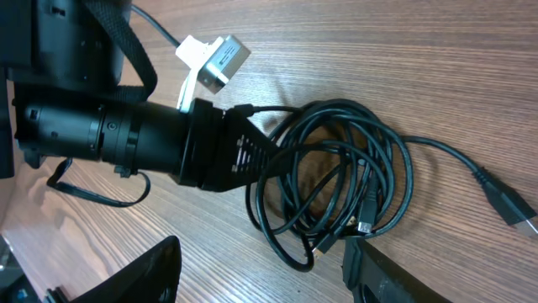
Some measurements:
The approach-axis offset between the TCP and the plug at (507, 201) is 3.3 in.
To bring the tool in line with the plug at (507, 201), nudge it right.
